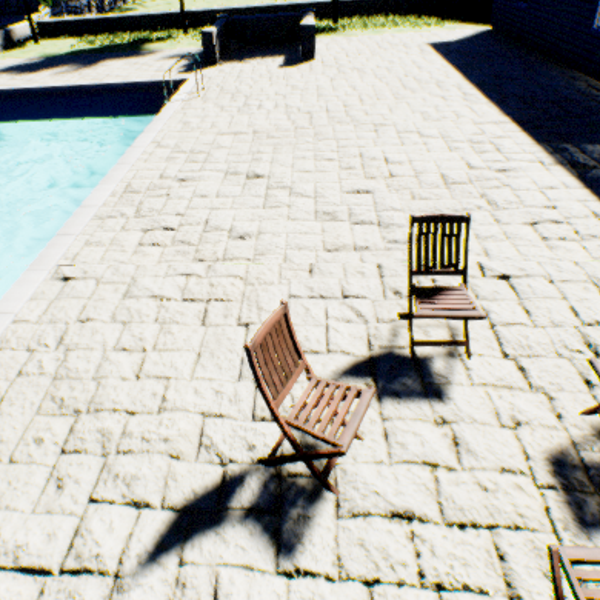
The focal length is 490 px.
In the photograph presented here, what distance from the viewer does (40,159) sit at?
15.0 m

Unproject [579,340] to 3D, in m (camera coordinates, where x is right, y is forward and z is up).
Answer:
(2.50, 4.81, -0.33)

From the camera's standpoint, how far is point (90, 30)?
70.4ft

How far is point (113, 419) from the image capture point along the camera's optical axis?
13.6 ft

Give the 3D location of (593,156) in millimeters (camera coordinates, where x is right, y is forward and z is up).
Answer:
(4595, 8030, 2327)

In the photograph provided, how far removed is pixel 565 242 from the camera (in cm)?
609

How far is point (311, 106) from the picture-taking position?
10782 millimetres

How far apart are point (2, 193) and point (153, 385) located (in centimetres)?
1222

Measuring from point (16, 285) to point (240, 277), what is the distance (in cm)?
266

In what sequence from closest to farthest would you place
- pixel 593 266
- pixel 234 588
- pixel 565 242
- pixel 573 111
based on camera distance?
1. pixel 234 588
2. pixel 593 266
3. pixel 565 242
4. pixel 573 111

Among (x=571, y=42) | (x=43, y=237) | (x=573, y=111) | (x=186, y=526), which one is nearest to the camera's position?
(x=186, y=526)

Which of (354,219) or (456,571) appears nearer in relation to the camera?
(456,571)

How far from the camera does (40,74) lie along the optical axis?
1504 cm

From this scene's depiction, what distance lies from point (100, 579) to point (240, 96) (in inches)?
432

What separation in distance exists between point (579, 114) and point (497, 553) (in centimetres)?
906

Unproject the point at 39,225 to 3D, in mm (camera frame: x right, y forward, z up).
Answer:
(-6385, 11333, 1833)

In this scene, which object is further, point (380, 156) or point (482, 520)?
point (380, 156)

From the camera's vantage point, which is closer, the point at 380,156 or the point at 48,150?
the point at 380,156

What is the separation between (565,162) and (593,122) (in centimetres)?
215

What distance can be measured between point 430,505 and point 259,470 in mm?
1185

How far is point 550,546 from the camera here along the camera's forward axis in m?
2.84

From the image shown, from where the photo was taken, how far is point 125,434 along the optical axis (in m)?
4.02

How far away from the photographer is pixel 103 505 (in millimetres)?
3567
